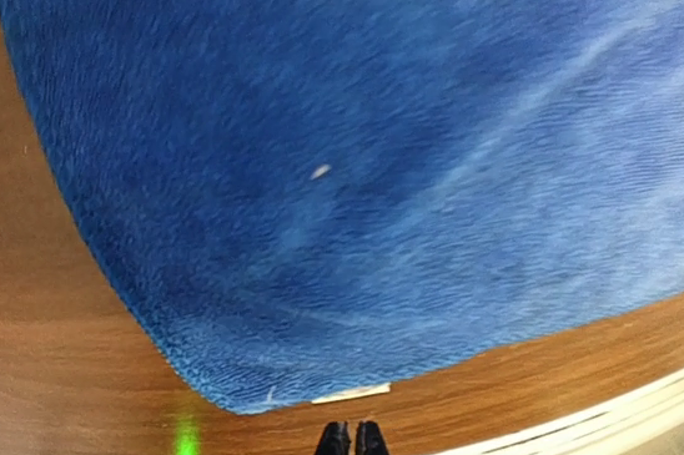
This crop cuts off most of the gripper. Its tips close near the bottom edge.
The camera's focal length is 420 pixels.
1. how far is the hand from the royal blue towel at column 362, row 148 at the finger tips
Round it.
7 centimetres.
